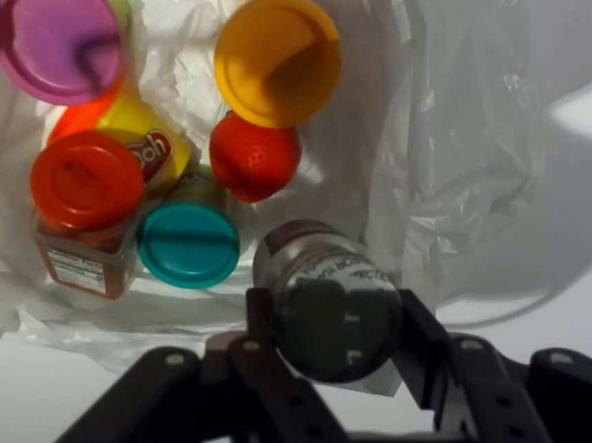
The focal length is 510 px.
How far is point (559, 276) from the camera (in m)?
0.318
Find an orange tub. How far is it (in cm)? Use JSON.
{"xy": [277, 63], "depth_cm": 20.1}
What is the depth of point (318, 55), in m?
0.199
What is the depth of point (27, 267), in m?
0.245
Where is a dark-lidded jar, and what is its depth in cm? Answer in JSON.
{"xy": [309, 251], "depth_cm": 15.9}
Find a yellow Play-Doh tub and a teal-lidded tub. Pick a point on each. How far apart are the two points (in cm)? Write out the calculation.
Yellow Play-Doh tub: pixel (140, 139), depth ≈ 23.3 cm
Teal-lidded tub: pixel (188, 244), depth ≈ 24.3 cm
Difference across the image ≈ 5.3 cm
Depth difference = 24.3 - 23.3 = 1.0 cm
Straight-line distance = √(difference across the image² + depth difference²) = √(5.3² + 1.0²) = 5.4 cm
